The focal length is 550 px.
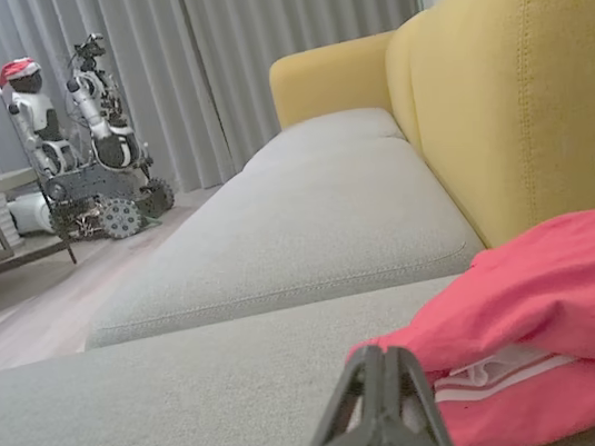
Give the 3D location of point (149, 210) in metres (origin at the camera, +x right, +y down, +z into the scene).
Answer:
(-0.799, -0.052, 3.218)

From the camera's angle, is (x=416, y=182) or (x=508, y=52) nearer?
(x=508, y=52)

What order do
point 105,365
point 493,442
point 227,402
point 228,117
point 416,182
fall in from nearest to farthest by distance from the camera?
point 493,442 → point 227,402 → point 105,365 → point 416,182 → point 228,117

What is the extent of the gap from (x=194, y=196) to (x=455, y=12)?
3.03 metres

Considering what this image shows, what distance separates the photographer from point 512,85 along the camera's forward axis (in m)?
0.59

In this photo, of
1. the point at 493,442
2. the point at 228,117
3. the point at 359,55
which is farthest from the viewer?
the point at 228,117

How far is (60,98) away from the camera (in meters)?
3.88

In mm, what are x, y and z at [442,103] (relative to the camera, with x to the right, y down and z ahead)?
(266, -217, 1030)

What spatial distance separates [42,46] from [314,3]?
5.555ft

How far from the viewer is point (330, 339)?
434 mm

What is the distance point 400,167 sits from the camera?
116.8 cm

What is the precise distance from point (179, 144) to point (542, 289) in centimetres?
380.3

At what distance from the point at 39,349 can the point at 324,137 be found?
1118 mm

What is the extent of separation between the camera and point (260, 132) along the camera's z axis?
384.3cm

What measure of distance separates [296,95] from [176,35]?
1.18 m

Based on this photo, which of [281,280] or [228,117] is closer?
[281,280]

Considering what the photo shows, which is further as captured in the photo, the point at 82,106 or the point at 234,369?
the point at 82,106

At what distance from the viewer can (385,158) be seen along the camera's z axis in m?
1.30

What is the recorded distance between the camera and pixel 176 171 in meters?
3.96

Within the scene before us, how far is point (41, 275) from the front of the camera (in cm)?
263.5

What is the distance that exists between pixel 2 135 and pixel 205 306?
375.2cm

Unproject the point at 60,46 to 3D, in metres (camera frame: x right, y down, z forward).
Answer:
(-1.434, -1.061, 3.821)

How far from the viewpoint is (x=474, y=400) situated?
243 mm
